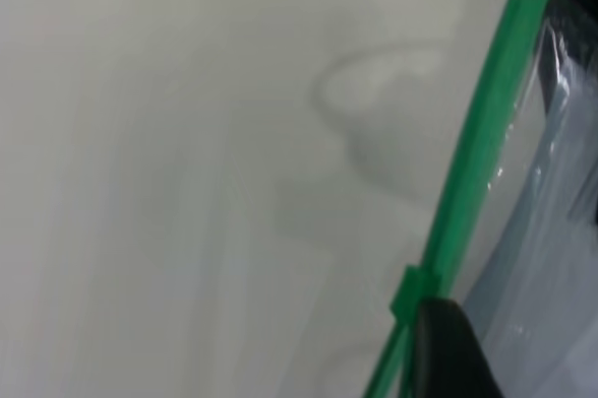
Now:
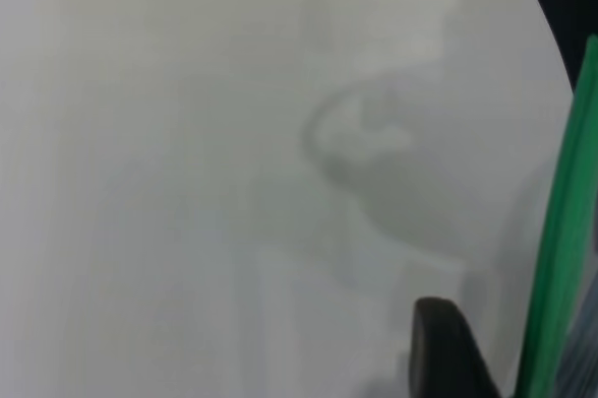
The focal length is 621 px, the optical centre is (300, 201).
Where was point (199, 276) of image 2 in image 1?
[235, 288]
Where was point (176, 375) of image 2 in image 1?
[208, 376]
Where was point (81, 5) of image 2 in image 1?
[143, 30]
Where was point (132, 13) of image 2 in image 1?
[189, 42]
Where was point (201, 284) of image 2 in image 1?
[236, 296]
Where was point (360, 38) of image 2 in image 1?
[397, 83]
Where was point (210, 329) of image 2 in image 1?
[241, 337]
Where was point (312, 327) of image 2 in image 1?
[335, 343]
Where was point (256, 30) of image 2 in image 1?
[302, 68]
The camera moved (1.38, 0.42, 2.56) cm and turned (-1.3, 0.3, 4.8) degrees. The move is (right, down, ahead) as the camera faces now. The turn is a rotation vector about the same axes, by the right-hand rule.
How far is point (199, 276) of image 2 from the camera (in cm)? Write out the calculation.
Match in image 1: (235, 288)
Lens distortion: small
Without the rotation = (235, 288) rotated by (1.3, -0.3, -4.8) degrees = (239, 279)
Shift in x = 239 − 199 = 40 px
Pixels from centre = 239 − 300 = -61 px
Depth = (focal length × move right − pixels from centre × move ahead) ÷ shift = (621 × 1.38 − (-61) × 2.56) ÷ 40 = (856.98 − (-156.16)) ÷ 40 = 1013.14 ÷ 40 = 25.3 cm
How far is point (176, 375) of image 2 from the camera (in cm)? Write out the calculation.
Match in image 1: (208, 376)
Lens distortion: small
Without the rotation = (208, 376) rotated by (1.3, -0.3, -4.8) degrees = (220, 368)
Shift in x = 220 − 176 = 44 px
Pixels from centre = 220 − 300 = -80 px
Depth = (focal length × move right − pixels from centre × move ahead) ÷ shift = (621 × 1.38 − (-80) × 2.56) ÷ 44 = (856.98 − (-204.8)) ÷ 44 = 1061.78 ÷ 44 = 24.1 cm
